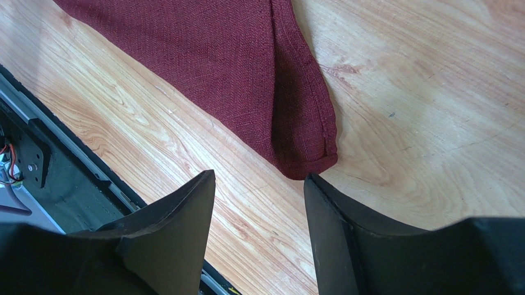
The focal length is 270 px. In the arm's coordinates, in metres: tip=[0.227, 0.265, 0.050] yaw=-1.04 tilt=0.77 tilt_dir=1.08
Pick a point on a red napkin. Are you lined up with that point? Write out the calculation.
Red napkin: pixel (223, 46)
Spot straight below the gripper: (280, 161)
Error right in the image ≈ -0.042 m
Error up in the image ≈ 0.075 m
Image right, in the arm's axes = (cos(yaw), sin(yaw)) = (cos(-1.04), sin(-1.04)) = (0.506, -0.862)
Image up, in the arm's axes = (-sin(yaw), cos(yaw)) = (0.862, 0.506)
Move = error right × image right + error up × image up = -0.042 × (0.506, -0.862) + 0.075 × (0.862, 0.506) = (0.043, 0.074) m
New position = tip + move = (0.227, 0.265) + (0.043, 0.074) = (0.270, 0.339) m
Distance to move = √(0.043² + 0.074²) = 0.086 m
Lined up (within 0.02 m)? 0.086 ≥ 0.02, so no
